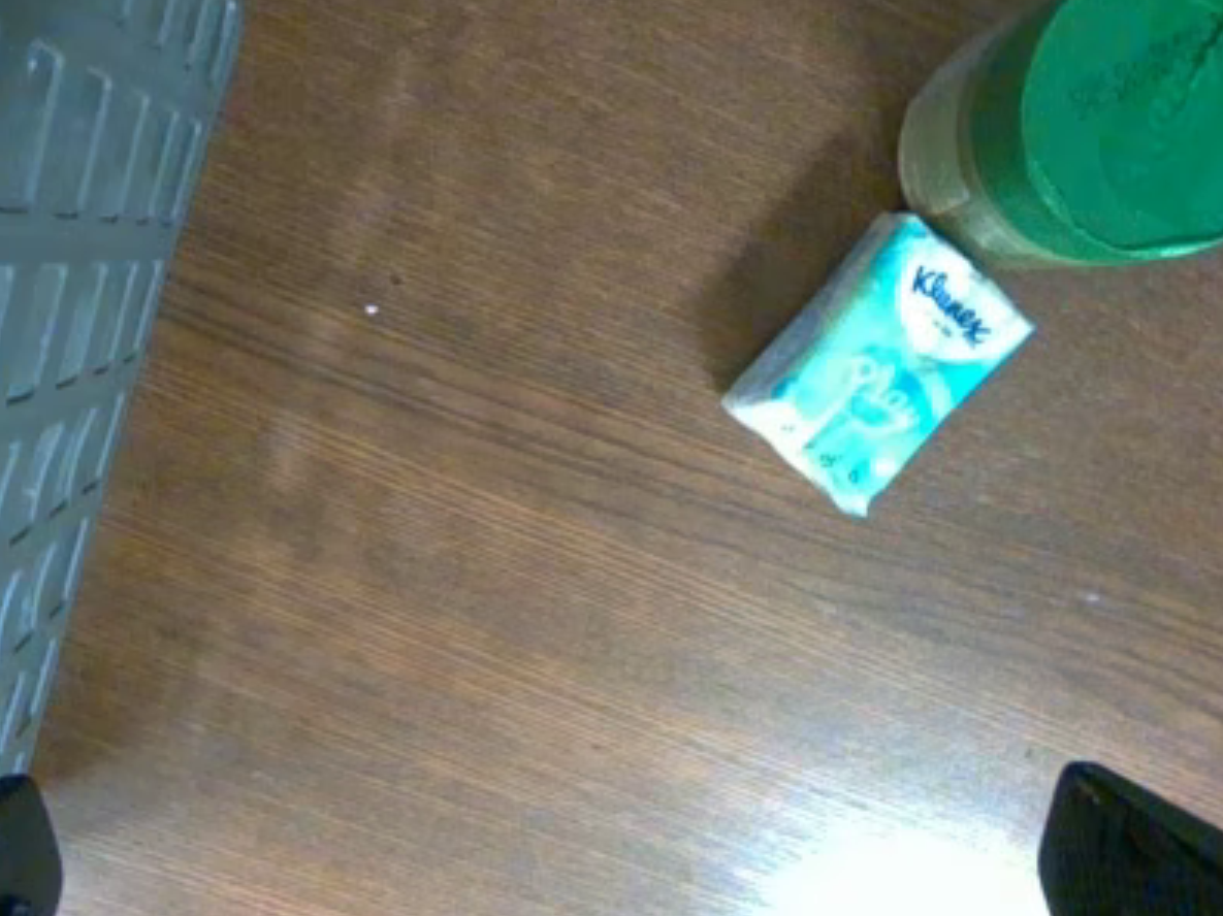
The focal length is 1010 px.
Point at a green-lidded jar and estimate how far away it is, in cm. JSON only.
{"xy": [1106, 140], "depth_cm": 21.6}
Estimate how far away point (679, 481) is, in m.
0.318
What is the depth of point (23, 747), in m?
0.306
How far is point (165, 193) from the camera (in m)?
0.248
